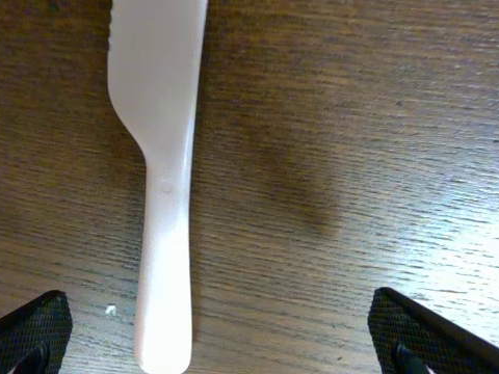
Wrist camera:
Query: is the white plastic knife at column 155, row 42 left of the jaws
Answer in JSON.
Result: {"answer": true}
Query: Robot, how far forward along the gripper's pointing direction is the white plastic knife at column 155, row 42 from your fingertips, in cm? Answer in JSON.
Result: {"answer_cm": 1.4}
